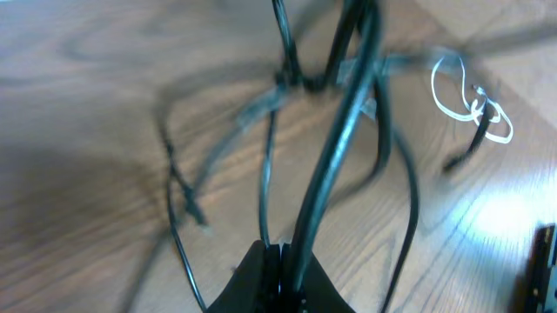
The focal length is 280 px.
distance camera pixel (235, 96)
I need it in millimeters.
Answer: 387
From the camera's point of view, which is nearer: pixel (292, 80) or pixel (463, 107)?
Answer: pixel (292, 80)
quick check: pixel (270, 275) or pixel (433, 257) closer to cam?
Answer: pixel (270, 275)
